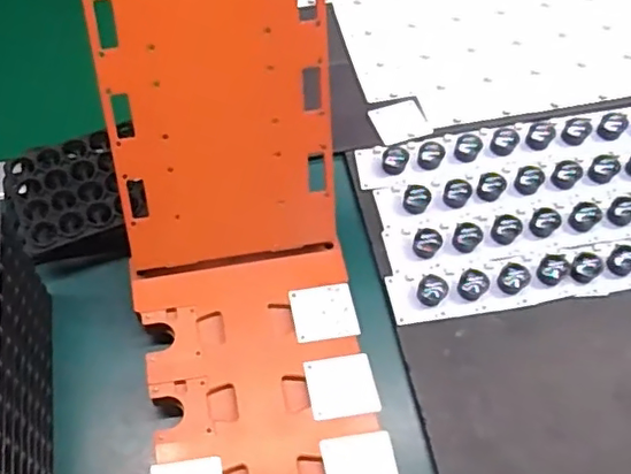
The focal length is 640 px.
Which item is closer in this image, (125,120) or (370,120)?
(125,120)

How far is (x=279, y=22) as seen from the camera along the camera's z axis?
0.459 meters

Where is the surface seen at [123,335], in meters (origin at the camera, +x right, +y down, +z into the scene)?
(-0.161, 0.082, 0.509)

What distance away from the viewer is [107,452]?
18.07 inches

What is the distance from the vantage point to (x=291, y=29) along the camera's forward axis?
0.462 meters

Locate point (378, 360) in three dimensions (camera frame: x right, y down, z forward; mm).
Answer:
(46, 101, 519)

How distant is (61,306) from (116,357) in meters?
0.064

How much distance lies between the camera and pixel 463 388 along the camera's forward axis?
0.508m

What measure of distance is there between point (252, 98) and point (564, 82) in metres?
0.351

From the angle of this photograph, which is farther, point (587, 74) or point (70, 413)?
point (587, 74)

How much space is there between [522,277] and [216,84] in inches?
11.20

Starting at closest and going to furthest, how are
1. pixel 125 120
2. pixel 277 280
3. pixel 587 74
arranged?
1. pixel 125 120
2. pixel 277 280
3. pixel 587 74

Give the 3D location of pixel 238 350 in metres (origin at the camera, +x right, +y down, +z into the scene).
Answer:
(-0.060, 0.087, 0.475)

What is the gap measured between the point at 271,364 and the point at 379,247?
15.3cm

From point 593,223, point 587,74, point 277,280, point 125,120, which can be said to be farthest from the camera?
point 587,74

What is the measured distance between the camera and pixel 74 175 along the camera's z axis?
53.4cm

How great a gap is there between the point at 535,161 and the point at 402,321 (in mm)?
203

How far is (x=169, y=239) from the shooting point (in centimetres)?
48.6

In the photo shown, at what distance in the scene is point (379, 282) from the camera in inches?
21.64

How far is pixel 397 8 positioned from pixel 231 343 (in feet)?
1.386

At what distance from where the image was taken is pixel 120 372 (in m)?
0.491

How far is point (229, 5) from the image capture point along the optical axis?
0.448 m

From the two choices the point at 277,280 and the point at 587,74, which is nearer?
the point at 277,280
